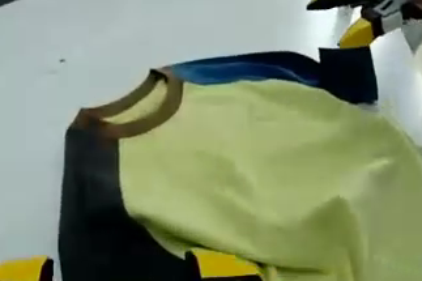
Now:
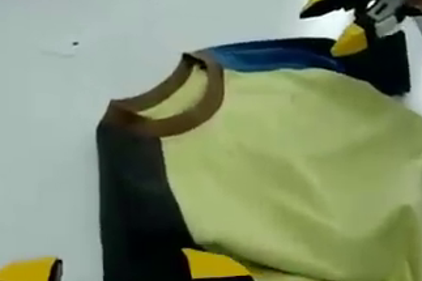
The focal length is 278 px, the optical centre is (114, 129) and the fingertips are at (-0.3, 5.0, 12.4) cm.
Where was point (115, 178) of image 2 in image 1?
[76, 175]
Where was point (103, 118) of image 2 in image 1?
[72, 123]
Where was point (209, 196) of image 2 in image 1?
[153, 187]
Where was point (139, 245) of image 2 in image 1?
[93, 233]
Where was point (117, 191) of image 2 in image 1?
[76, 186]
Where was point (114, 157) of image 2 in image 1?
[77, 156]
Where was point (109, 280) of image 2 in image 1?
[65, 265]
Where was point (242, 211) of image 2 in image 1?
[177, 197]
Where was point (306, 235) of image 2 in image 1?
[235, 221]
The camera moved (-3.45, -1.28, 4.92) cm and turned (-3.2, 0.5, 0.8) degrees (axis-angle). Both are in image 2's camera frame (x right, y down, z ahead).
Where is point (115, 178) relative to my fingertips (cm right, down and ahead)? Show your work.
Same point in image 1: (76, 175)
Lens distortion: small
Corrected for the turn = (76, 175) rotated by (3.2, -0.5, -0.8) degrees = (74, 160)
Shift in x = 74 - 115 = -41 px
Pixels from centre = 74 - 114 = -40 px
Depth = (focal length * move right - pixels from centre * move ahead) / shift = (278 * (-3.45) - (-40) * 4.92) / (-41) = (-959.1 - (-196.8)) / (-41) = -762.3 / (-41) = 18.6 cm
Right of the camera = (x - centre x) * depth / focal length = (115 - 114) * 18.6 / 278 = 0.1 cm
Down from the camera = (y - centre y) * depth / focal length = (178 - 129) * 18.6 / 278 = 3.3 cm
From the fingertips = (right, down, depth) - fingertips = (0.1, 3.3, 18.6) - (-0.3, 5.0, 12.4) = (0.4, -1.7, 6.2) cm
Between the fingers? no
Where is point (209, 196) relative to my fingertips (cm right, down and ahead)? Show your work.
Same point in image 1: (153, 187)
Lens distortion: too large to triangulate
Depth by eye: about 16.8 cm
Right of the camera: about 6.1 cm
Down from the camera: about 4.3 cm
From the fingertips = (right, down, depth) - fingertips = (6.1, 4.3, 16.8) - (-0.3, 5.0, 12.4) = (6.4, -0.7, 4.4) cm
Between the fingers? no
